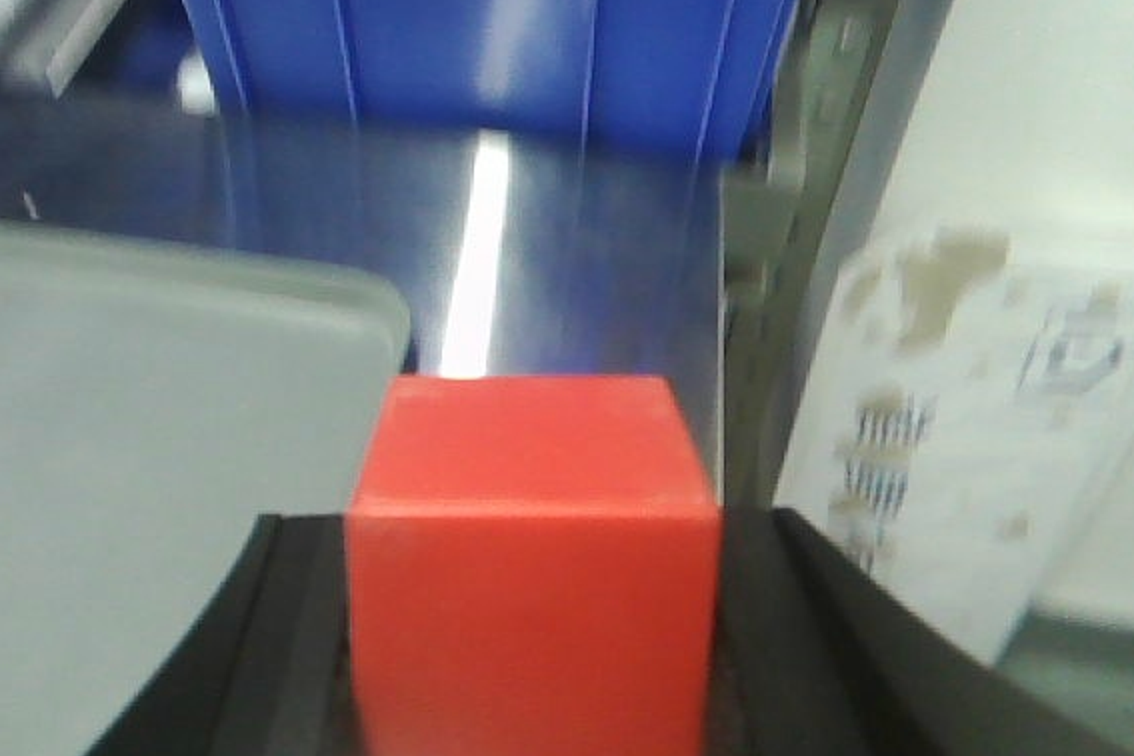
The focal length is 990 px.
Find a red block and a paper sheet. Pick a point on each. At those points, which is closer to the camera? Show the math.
Red block: at (531, 645), depth ≈ 8.6 cm
Paper sheet: at (973, 403), depth ≈ 89.5 cm
Comparison: 8.6 < 89.5
Closer: red block
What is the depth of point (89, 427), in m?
0.390
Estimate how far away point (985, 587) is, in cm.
107.6
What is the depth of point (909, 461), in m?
0.946
